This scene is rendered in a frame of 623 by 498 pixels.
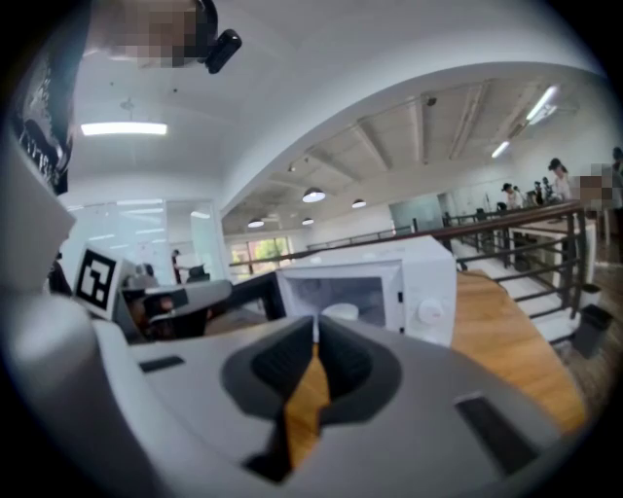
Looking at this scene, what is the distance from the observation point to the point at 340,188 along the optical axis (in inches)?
217.23

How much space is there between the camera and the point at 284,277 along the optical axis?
0.422 meters

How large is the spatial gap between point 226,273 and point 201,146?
281.1cm

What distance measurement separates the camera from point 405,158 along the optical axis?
385.4 cm

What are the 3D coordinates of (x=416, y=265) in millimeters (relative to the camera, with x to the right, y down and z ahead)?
(153, 30, 195)

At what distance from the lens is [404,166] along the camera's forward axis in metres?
4.131

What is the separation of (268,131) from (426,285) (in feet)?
7.376

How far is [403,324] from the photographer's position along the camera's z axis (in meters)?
0.240

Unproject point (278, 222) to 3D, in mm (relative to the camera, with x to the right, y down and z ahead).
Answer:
(-1414, -912, 5612)

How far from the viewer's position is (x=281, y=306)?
1.361 feet

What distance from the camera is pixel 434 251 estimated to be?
0.706 feet

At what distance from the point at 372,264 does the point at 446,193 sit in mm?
5454

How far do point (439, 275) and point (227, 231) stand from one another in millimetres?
5389

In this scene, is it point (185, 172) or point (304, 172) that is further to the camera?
point (304, 172)

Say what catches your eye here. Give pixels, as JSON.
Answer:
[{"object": "pale dish", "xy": [340, 313]}]

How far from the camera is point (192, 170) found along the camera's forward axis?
2.273m

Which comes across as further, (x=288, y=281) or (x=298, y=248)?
(x=298, y=248)

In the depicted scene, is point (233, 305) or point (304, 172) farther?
point (304, 172)
